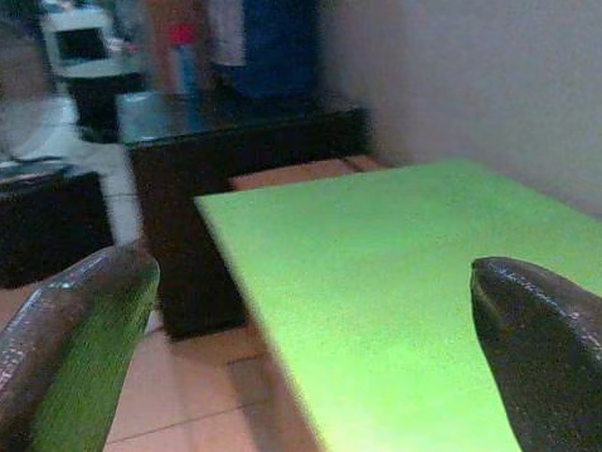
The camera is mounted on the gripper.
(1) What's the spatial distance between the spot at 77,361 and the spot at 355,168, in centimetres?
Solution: Estimated: 99.2 centimetres.
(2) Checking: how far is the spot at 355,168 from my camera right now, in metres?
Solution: That's 1.042 metres.
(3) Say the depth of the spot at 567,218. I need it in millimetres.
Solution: Close to 641 millimetres.
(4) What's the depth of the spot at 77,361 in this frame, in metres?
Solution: Looks like 0.069 metres.
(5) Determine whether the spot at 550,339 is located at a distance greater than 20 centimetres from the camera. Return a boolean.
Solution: False
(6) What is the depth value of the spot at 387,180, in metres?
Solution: Estimated at 0.787 metres.
